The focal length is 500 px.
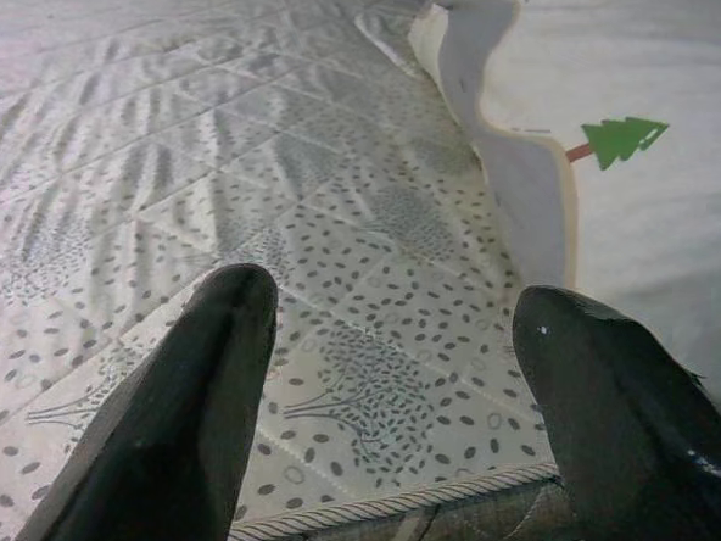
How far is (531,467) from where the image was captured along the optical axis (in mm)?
275

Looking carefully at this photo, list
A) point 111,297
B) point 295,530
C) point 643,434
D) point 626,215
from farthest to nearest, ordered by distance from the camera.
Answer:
1. point 111,297
2. point 626,215
3. point 295,530
4. point 643,434

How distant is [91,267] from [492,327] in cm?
29.3

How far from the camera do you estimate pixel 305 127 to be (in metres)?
0.535

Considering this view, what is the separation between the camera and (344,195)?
44.8 cm

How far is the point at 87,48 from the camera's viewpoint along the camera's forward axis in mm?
665

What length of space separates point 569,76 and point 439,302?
0.197 m

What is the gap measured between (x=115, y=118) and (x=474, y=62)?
1.246 feet

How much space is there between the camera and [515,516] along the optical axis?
0.270 metres

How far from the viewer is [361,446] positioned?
10.90 inches

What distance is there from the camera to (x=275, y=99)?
0.580 meters

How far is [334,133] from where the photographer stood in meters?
0.530

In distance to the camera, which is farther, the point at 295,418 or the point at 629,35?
the point at 629,35

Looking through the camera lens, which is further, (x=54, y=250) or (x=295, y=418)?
(x=54, y=250)

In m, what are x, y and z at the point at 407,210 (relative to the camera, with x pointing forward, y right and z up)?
(0.438, 0.042, 0.053)

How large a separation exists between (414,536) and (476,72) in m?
0.410

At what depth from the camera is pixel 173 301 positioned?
346mm

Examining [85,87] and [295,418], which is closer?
[295,418]

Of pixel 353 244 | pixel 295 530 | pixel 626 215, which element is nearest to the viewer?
pixel 295 530

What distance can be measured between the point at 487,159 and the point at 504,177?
0.146ft

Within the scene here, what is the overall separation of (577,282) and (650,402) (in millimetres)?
249

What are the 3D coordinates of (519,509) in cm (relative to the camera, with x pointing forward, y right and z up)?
(27.0, 8.7, -13.0)

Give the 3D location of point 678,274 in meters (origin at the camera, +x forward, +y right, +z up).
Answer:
(0.245, 0.158, -0.002)
